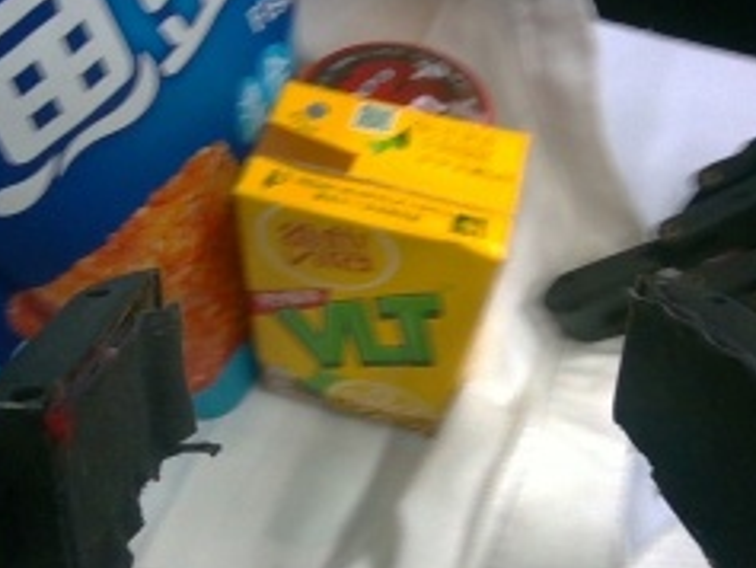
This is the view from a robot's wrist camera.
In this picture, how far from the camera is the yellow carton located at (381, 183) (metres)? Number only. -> 0.160
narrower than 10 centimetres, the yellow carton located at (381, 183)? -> Yes.
